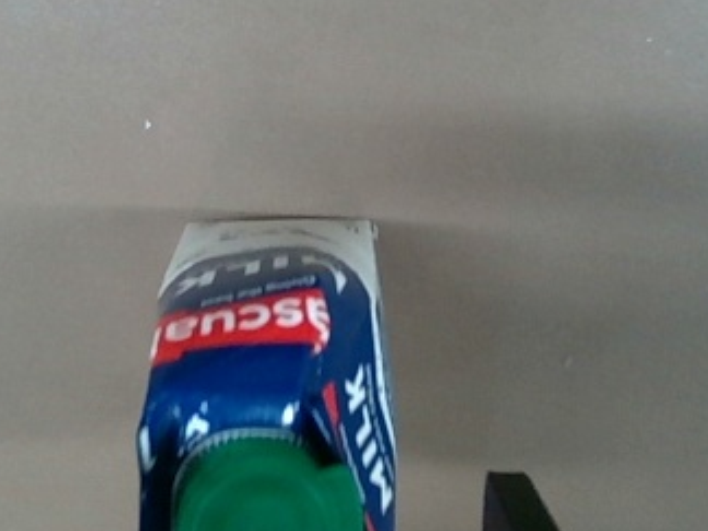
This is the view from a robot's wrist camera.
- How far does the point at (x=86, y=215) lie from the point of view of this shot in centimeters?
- The depth is 33.9 cm.
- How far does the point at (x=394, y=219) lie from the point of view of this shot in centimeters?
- The depth is 34.7 cm.
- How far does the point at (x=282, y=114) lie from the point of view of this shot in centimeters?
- The depth is 33.3 cm.
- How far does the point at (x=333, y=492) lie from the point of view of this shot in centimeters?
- The depth is 16.3 cm.
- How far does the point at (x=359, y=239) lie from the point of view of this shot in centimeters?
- The depth is 31.6 cm.
